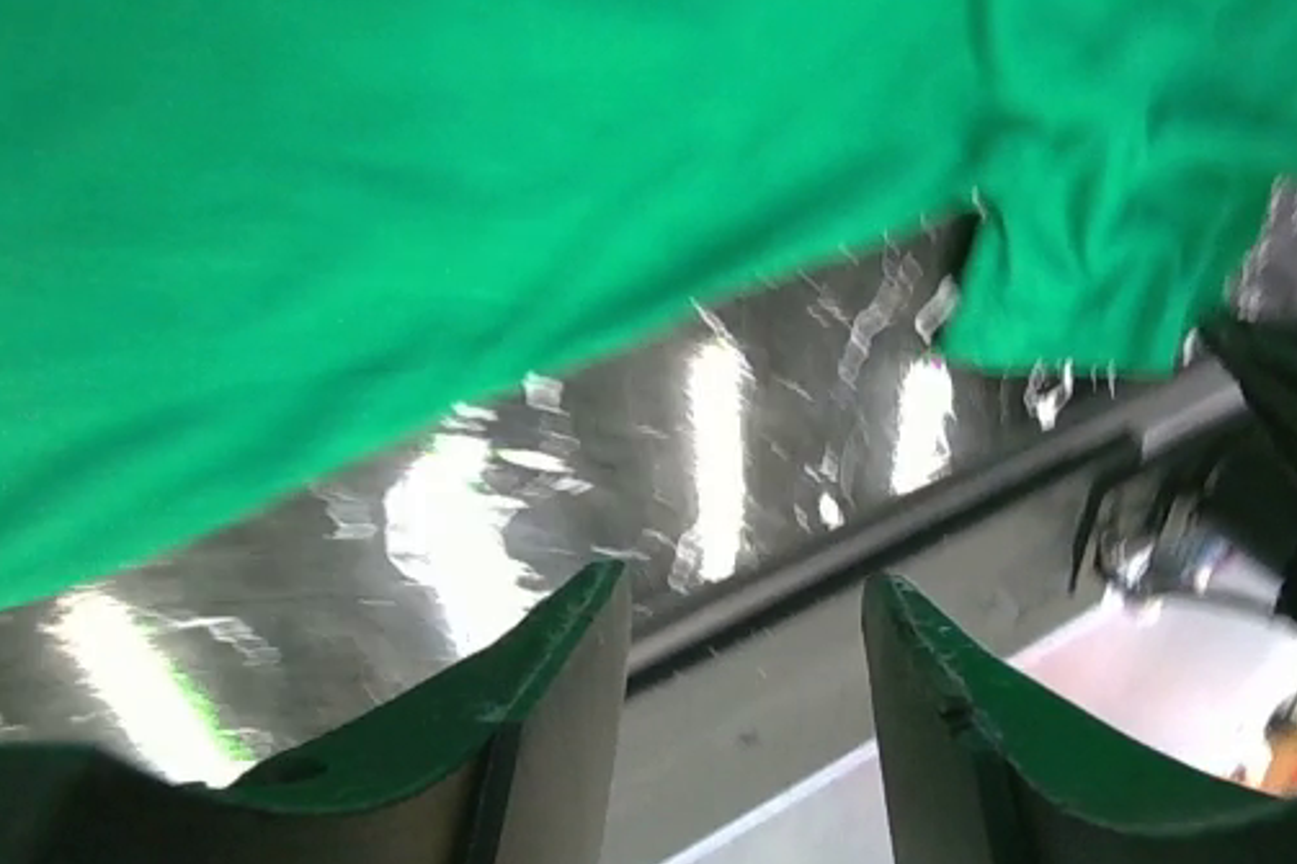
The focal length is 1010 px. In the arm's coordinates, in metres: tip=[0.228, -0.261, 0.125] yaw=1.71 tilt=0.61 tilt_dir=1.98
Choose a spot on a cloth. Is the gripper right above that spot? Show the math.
Cloth: at (328, 135)
Where the gripper would land: (464, 266)
Offset right in the picture ≈ -0.020 m
Offset up in the picture ≈ 0.034 m
Picture right, in the arm's axes = (cos(yaw), sin(yaw)) = (cos(1.71), sin(1.71)) = (-0.139, 0.990)
Picture up, in the arm's axes = (-sin(yaw), cos(yaw)) = (-0.990, -0.139)
Move = offset right × picture right + offset up × picture up = -0.020 × (-0.139, 0.990) + 0.034 × (-0.990, -0.139) = (-0.031, -0.025) m
Goal = tip + move = (0.228, -0.261) + (-0.031, -0.025) = (0.197, -0.286) m
Distance to move = √((-0.031)² + (-0.025)²) = 0.040 m
Lined up (within 0.02 m)? 0.040 ≥ 0.02, so no
